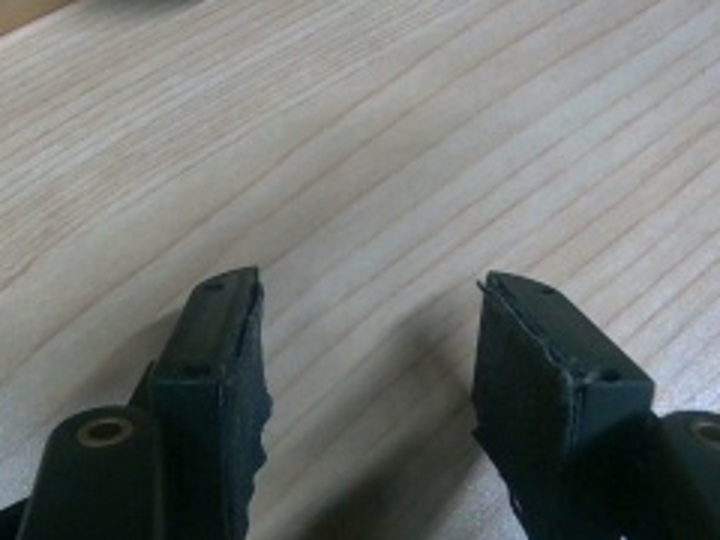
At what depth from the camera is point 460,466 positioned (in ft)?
0.344

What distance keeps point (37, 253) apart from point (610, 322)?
103 mm

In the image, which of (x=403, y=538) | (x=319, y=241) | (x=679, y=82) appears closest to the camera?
(x=403, y=538)

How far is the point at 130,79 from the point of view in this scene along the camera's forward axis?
13.0 cm

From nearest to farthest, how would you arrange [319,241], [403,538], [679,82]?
[403,538] < [319,241] < [679,82]

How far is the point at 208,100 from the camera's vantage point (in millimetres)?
130

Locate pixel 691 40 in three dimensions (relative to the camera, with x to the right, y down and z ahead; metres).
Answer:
(0.072, -0.050, 0.150)

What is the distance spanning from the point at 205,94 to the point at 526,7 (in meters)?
0.074

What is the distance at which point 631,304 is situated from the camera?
0.396ft

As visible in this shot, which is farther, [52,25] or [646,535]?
[52,25]

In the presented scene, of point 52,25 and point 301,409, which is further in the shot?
point 52,25

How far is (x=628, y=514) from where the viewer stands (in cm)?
7.1

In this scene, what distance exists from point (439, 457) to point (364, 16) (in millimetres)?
94

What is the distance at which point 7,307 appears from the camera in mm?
108

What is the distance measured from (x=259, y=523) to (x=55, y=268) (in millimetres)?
57

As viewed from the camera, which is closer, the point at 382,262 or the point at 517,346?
the point at 517,346

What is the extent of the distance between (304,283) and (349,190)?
0.070 feet

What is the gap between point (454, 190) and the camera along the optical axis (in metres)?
0.127

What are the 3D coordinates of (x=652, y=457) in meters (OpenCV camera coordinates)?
(0.030, 0.019, 0.067)

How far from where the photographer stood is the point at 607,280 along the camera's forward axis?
12.2cm

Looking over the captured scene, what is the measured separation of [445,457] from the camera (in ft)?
0.346

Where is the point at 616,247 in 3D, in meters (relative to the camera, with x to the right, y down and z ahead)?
(0.048, -0.004, 0.126)
